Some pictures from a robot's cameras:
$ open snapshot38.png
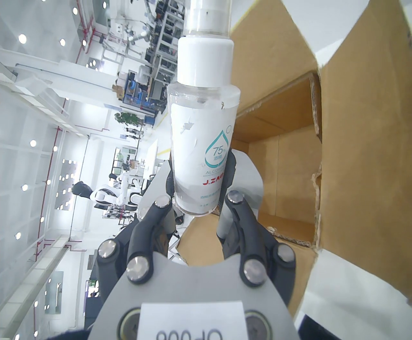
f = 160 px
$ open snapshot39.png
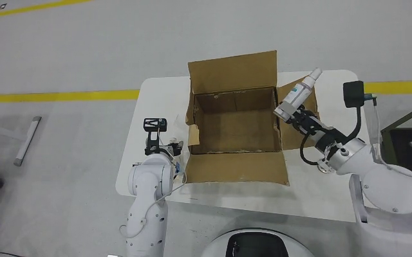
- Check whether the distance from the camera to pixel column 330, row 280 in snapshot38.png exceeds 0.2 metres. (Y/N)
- Y
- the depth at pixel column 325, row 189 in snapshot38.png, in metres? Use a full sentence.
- The z-distance from the camera to pixel column 325, row 189 in snapshot38.png is 0.14 metres.
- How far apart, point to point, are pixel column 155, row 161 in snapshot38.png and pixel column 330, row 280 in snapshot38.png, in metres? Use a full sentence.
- The Euclidean distance from pixel column 155, row 161 in snapshot38.png to pixel column 330, row 280 in snapshot38.png measures 2.16 metres.
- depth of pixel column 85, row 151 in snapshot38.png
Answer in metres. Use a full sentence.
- The distance from the camera to pixel column 85, row 151 in snapshot38.png is 6.91 metres.
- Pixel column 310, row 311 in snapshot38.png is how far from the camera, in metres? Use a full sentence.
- Looking through the camera, pixel column 310, row 311 in snapshot38.png is about 0.28 metres away.
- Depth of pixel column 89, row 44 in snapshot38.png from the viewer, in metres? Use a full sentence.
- Along the camera's viewing axis, pixel column 89, row 44 in snapshot38.png is 5.74 metres out.
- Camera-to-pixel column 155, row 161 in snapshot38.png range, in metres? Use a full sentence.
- From where the picture was taken, pixel column 155, row 161 in snapshot38.png is about 2.22 metres away.
